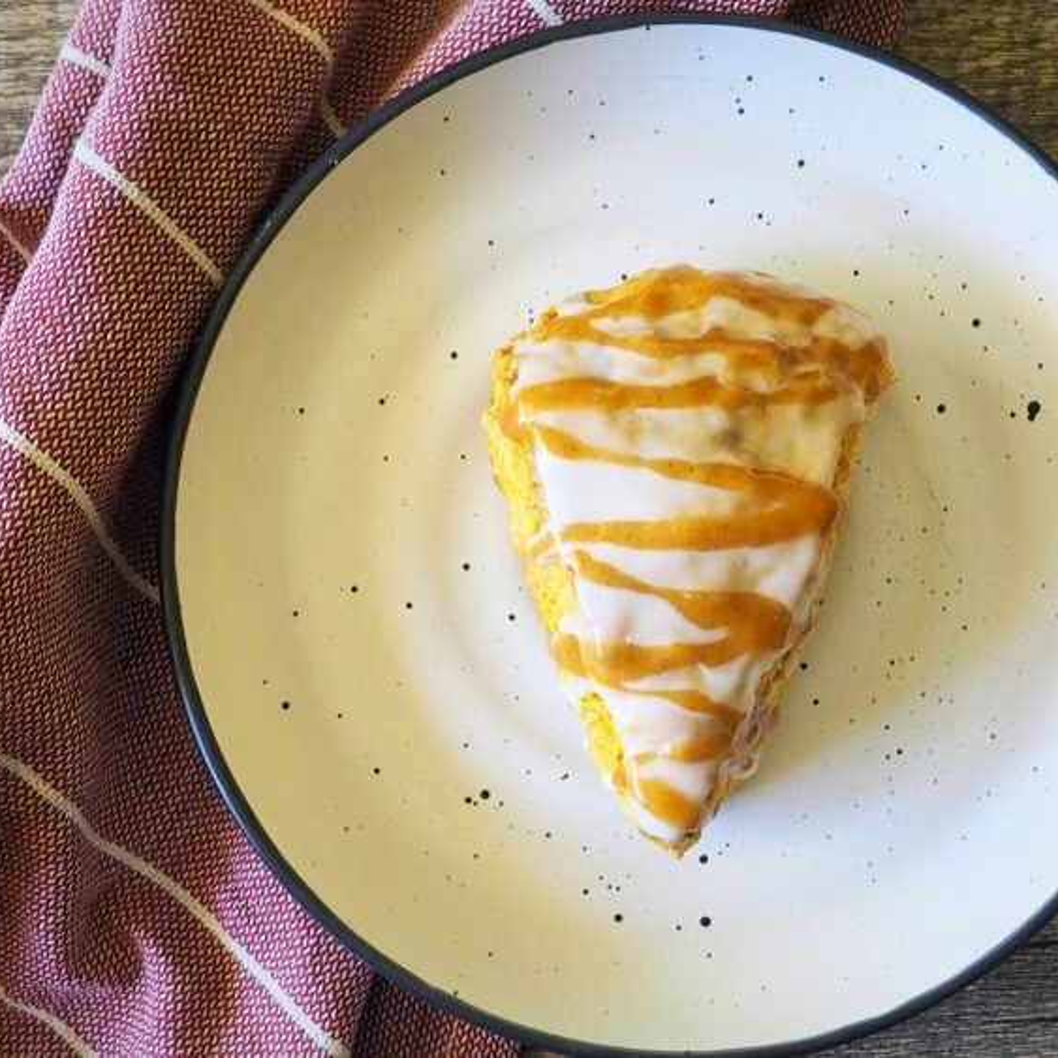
- sensor-to-triangular scone at pixel (681, 513) distance: 358 mm
- depth of the spot at pixel (77, 844): 391 mm
- camera range to the spot at pixel (690, 371): 362 mm
- the spot at pixel (810, 895) range from camera: 394 mm
- the spot at pixel (690, 51) z-depth: 384 mm
